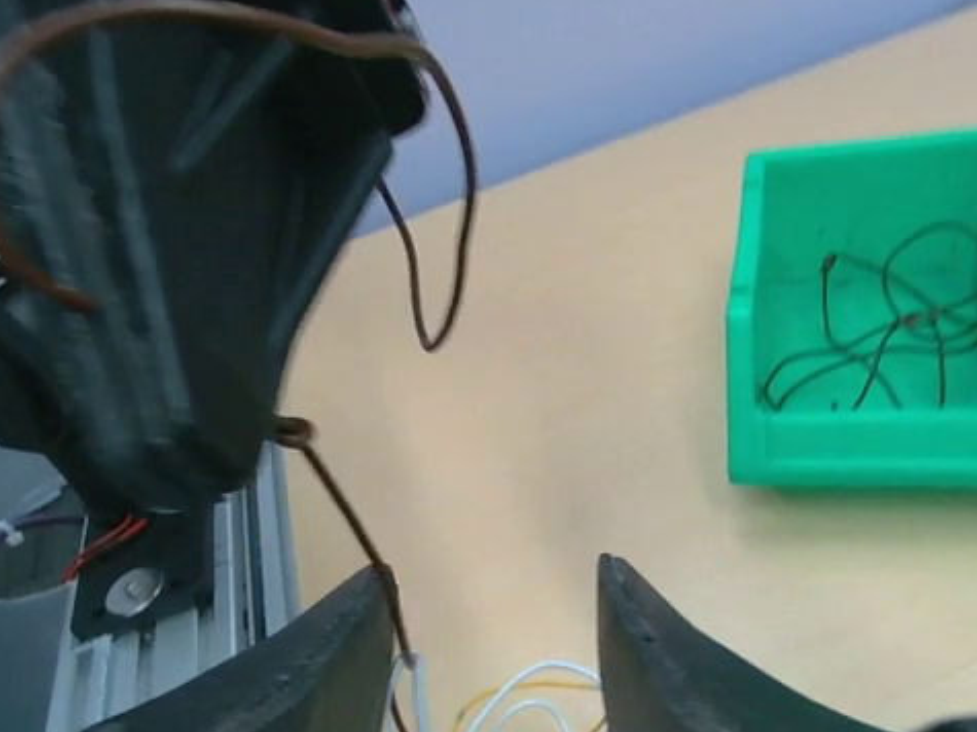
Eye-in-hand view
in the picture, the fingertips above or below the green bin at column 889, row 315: below
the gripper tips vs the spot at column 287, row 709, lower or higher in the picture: higher
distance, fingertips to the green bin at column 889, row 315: 32.9cm
